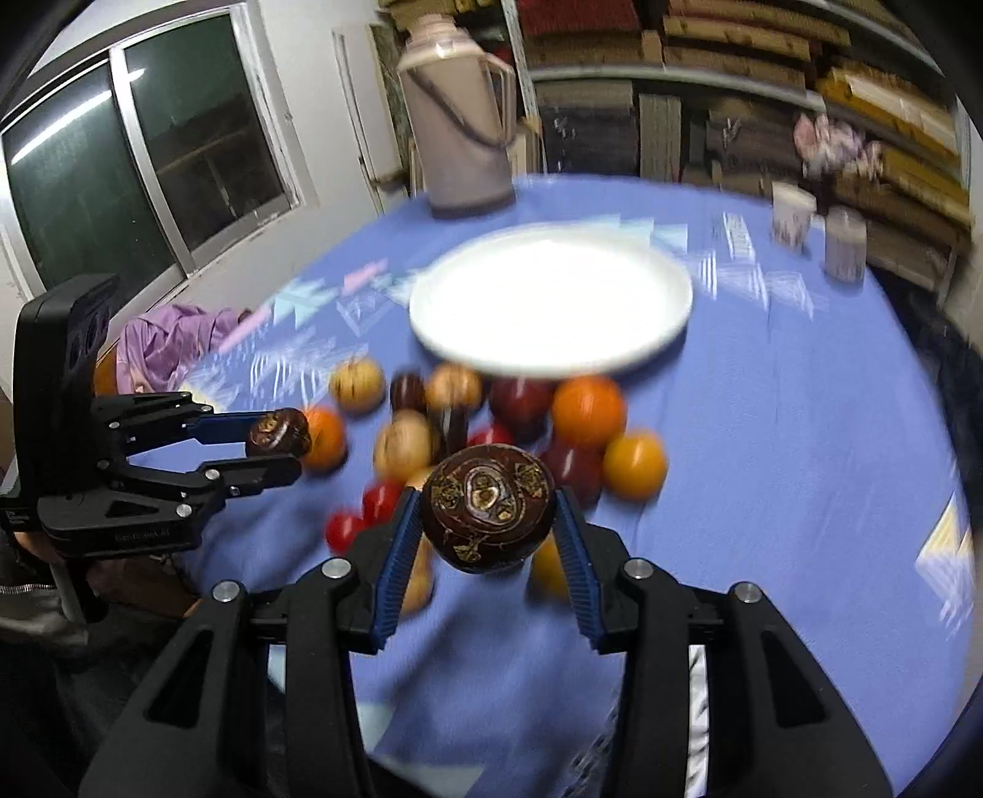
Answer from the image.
The dark brown fruit @ column 489, row 503 and the white plate @ column 537, row 300 are 11 inches apart.
